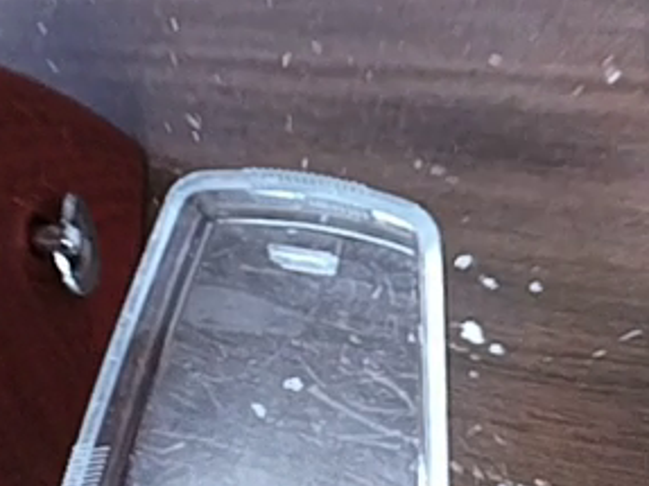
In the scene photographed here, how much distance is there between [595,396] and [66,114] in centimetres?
12.8

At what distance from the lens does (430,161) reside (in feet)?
0.56

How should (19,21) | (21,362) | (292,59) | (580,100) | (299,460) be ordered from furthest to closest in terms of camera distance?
1. (19,21)
2. (292,59)
3. (580,100)
4. (21,362)
5. (299,460)

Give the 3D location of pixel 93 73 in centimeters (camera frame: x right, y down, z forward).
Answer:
(-6.4, -4.5, 20.3)

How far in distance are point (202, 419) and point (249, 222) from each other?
0.098ft

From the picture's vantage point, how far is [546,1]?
171 millimetres

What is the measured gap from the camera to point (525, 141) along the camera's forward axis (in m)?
0.17

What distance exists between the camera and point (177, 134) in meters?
0.19

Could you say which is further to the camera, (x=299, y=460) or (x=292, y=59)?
(x=292, y=59)

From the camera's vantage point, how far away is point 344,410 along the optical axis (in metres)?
0.11

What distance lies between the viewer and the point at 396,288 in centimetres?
11.0

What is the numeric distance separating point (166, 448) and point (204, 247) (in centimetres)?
3.0

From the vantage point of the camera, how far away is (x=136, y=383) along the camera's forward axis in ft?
0.36

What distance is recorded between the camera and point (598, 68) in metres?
0.16

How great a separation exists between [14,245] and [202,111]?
2.58 inches

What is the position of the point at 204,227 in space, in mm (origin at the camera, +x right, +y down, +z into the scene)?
(-17, -2, 112)

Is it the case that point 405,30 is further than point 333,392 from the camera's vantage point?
Yes

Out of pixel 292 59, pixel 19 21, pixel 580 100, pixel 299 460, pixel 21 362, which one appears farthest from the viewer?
pixel 19 21

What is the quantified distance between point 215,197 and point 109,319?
0.233 feet

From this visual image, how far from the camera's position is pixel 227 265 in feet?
0.37

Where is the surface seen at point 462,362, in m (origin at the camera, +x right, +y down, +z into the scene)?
(0.029, 0.026, 0.160)

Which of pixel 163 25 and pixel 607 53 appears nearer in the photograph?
pixel 607 53
